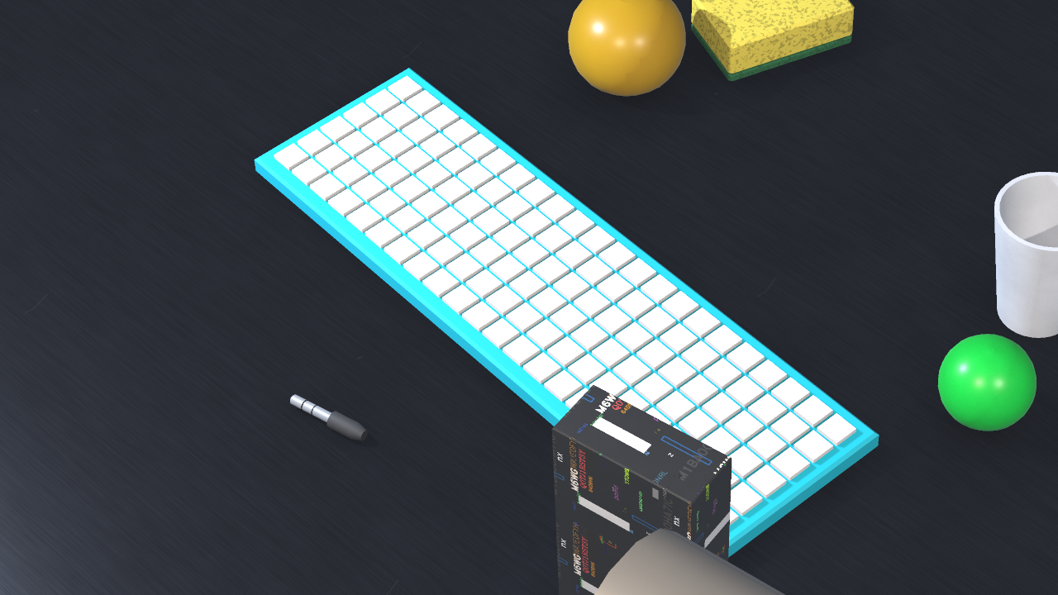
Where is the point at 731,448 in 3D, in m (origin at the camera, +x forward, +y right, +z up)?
(1.512, 0.117, -0.087)

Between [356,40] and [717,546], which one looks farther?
[356,40]

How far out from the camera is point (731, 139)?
1.711m

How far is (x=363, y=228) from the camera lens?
1643 mm

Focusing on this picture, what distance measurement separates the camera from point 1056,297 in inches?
61.08

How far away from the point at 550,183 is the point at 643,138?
0.083 meters

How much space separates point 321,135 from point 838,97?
1.125ft

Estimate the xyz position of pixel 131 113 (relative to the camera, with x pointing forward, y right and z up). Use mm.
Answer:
(1748, -266, 123)

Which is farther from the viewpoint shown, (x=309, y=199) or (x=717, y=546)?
(x=309, y=199)

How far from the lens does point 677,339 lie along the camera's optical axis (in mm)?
1571

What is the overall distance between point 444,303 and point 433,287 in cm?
1.3

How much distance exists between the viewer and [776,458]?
1.506 m

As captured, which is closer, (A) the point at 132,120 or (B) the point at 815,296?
(B) the point at 815,296

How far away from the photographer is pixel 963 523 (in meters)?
1.490

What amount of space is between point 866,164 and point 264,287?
1.300 feet

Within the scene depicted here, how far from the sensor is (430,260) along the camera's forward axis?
162.2 centimetres

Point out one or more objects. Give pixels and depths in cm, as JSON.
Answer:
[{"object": "keyboard", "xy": [557, 292], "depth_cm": 160.4}]

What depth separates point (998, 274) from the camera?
156.9 centimetres
